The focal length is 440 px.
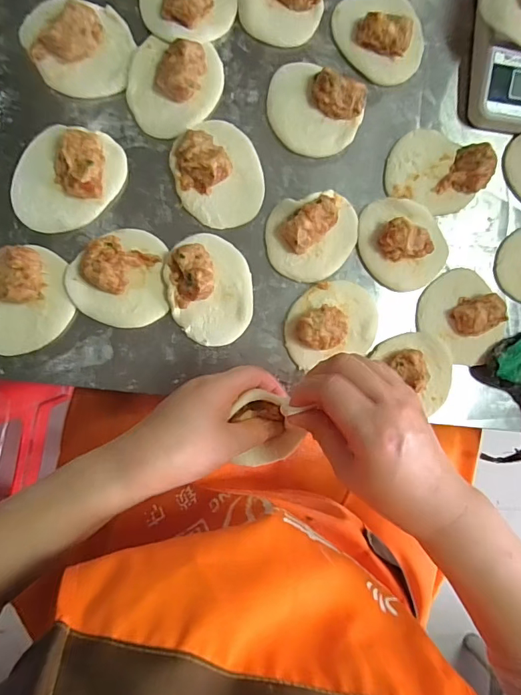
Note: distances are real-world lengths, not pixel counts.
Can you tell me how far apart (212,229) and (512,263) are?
0.313 metres

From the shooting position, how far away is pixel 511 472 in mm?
1272

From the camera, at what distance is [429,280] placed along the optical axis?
1.465 feet

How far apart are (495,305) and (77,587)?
41.5 cm

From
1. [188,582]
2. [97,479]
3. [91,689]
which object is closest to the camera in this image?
[91,689]

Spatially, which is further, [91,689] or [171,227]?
[171,227]

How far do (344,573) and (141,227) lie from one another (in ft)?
1.101

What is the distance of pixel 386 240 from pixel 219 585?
0.329m

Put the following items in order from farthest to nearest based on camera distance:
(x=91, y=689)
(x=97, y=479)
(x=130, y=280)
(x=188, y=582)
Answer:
(x=130, y=280)
(x=97, y=479)
(x=188, y=582)
(x=91, y=689)

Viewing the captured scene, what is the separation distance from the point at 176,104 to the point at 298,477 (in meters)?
0.386

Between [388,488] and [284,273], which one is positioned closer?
[388,488]

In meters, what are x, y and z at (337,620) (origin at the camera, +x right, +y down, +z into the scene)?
(0.047, 0.166, 0.258)

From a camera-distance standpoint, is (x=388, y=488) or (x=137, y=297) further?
(x=137, y=297)

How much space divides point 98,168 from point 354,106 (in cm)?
24.2

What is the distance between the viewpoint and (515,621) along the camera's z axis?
11.09 inches

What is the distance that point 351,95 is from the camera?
41.5 centimetres

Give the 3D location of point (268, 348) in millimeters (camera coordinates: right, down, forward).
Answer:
(8, 2, 425)

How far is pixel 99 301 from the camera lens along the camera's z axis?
39.6 cm

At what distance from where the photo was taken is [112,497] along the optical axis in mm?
268

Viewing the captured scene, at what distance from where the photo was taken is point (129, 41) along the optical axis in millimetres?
407

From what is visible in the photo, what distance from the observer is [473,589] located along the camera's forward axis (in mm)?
292

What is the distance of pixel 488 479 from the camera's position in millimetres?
1264

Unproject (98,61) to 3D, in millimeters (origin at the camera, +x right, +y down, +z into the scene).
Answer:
(-143, -252, 398)
